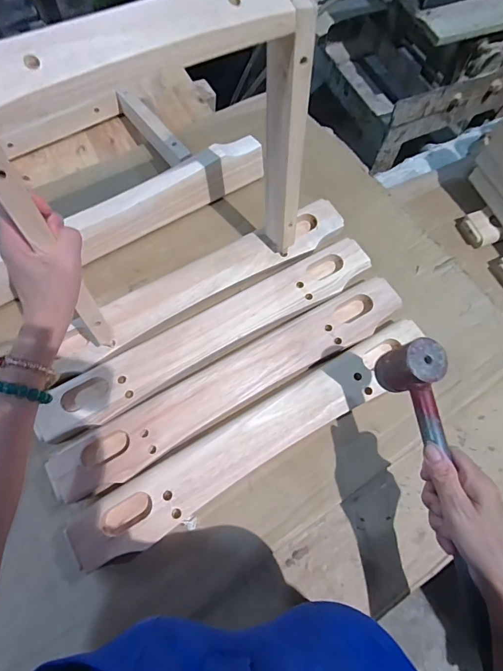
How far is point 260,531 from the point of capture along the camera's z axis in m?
0.454

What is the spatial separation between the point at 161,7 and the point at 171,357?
13.64 inches

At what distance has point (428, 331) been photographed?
1.832ft

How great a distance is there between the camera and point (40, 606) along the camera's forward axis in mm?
422

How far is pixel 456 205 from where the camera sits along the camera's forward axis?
0.775m

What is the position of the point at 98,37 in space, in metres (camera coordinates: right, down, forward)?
(-0.109, -0.212, 0.286)

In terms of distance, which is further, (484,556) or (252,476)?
(252,476)

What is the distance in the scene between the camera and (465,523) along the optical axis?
1.037ft

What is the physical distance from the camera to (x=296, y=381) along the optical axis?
1.629ft

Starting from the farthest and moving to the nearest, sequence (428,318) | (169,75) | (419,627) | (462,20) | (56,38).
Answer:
(419,627), (169,75), (462,20), (428,318), (56,38)

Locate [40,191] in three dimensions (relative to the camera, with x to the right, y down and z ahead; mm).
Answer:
(-351, -239, 661)

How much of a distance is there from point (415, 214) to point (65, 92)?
2.217 ft

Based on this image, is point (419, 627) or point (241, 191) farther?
point (419, 627)

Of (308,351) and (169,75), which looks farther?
(169,75)

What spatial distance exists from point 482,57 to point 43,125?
2.553 ft

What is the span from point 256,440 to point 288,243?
0.269 metres

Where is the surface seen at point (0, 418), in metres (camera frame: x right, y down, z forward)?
(-0.209, 0.069, 0.326)

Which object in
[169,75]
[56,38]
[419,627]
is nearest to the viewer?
[56,38]

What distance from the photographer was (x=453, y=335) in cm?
55.3

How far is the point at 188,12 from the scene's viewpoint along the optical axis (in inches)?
11.95

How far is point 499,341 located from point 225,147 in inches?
19.05

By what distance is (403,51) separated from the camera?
0.809 m

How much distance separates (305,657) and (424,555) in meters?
0.276
